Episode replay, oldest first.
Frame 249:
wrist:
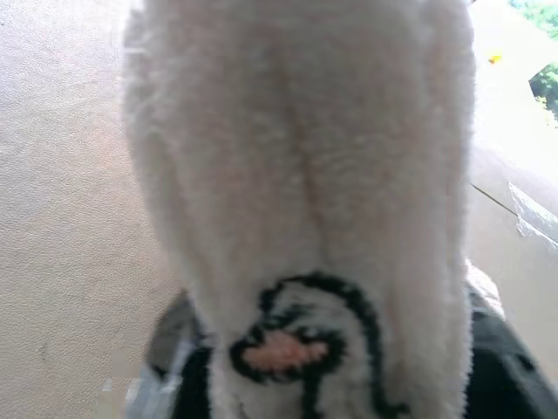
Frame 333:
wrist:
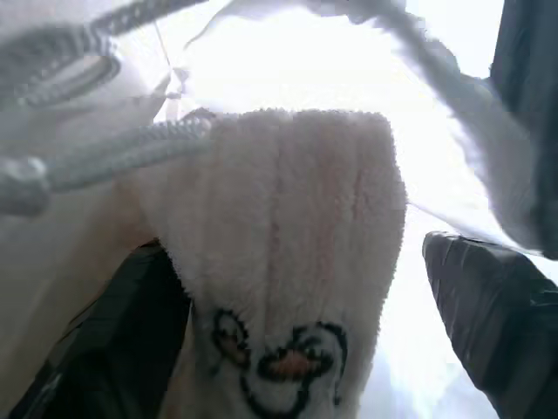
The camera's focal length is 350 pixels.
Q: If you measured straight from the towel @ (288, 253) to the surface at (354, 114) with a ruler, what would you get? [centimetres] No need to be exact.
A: 3
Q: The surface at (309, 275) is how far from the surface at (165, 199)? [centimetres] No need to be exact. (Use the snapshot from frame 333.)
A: 3
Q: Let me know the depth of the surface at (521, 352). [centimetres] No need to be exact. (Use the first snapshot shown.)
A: 6
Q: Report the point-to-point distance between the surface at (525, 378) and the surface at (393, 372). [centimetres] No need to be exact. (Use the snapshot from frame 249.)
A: 2
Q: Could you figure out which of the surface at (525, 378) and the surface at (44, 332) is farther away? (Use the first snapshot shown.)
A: surface at (44, 332)
